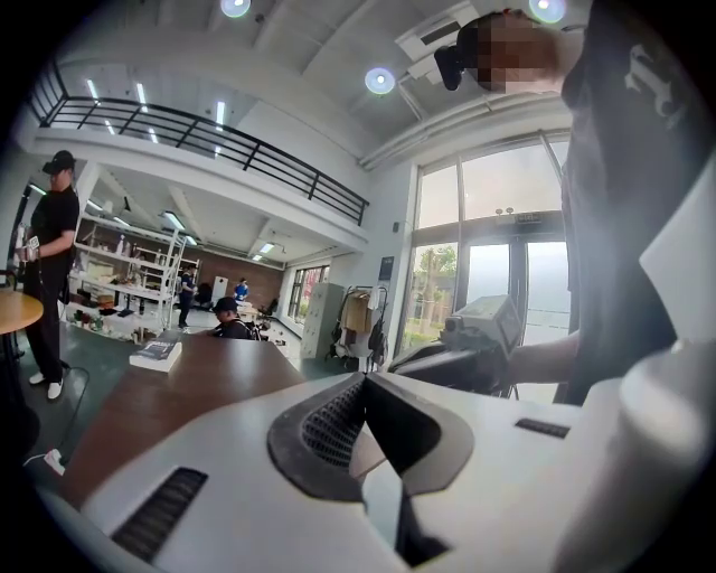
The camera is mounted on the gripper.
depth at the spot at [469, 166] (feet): 8
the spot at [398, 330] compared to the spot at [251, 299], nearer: spot at [398, 330]
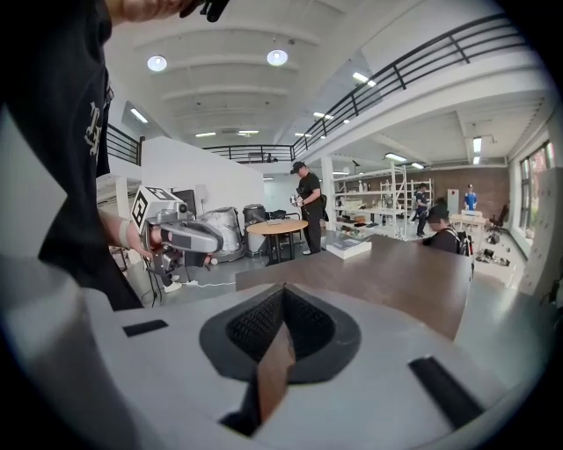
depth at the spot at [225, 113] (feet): 18
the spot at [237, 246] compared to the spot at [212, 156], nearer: spot at [237, 246]
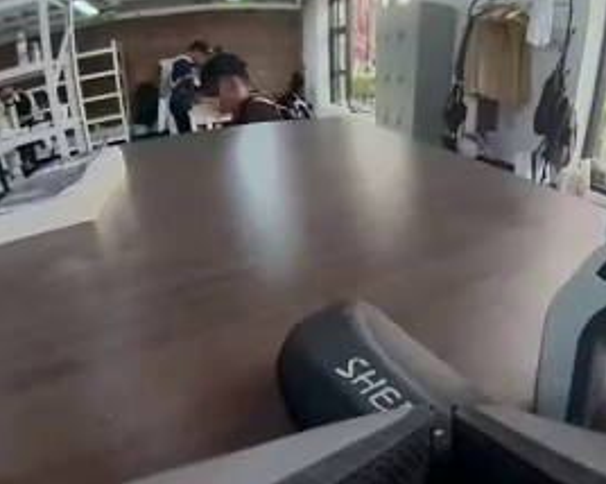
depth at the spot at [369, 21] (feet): 16
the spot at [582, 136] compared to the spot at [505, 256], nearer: spot at [505, 256]
